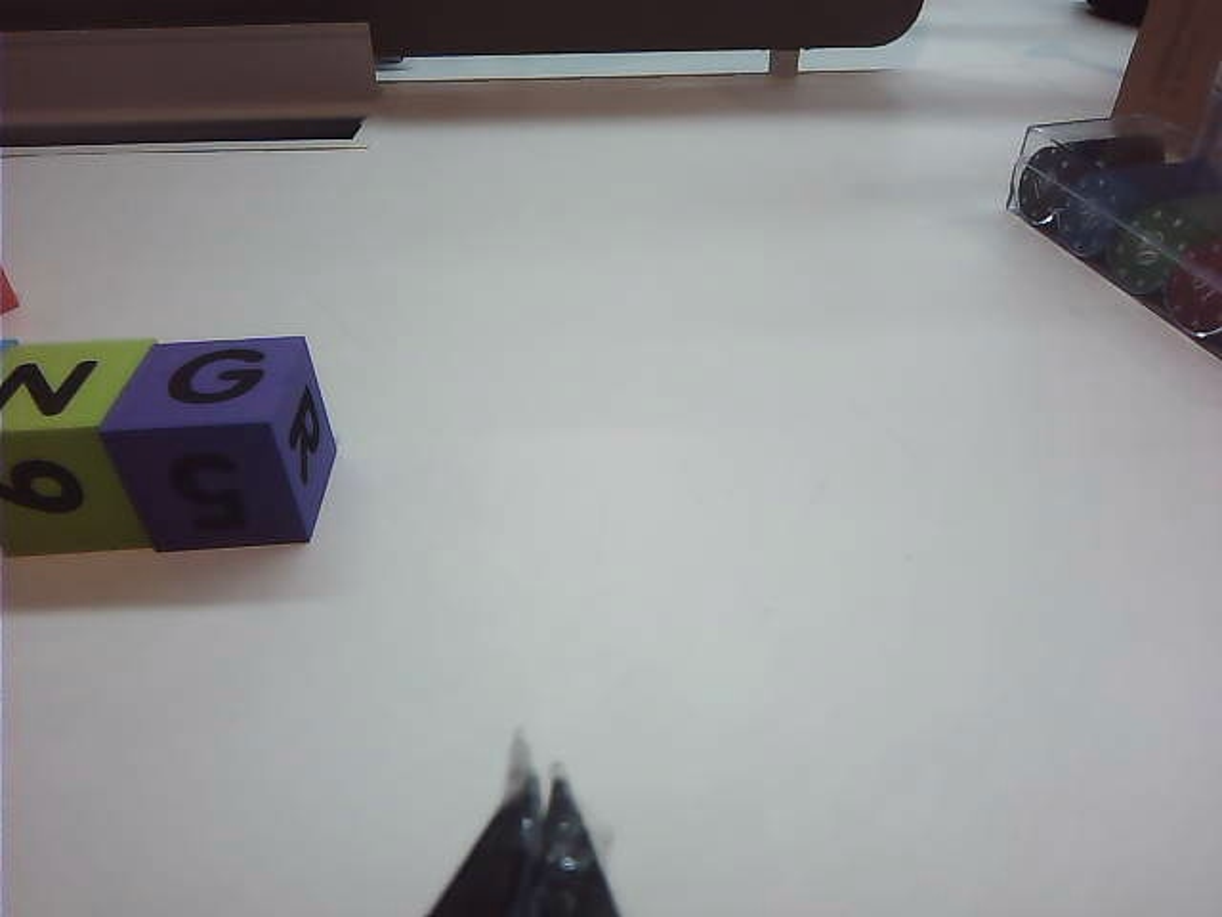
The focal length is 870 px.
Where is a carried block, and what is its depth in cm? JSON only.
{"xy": [218, 440], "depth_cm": 26.4}
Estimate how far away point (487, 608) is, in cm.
27.0
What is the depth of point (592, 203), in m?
0.514
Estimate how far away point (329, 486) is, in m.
0.317
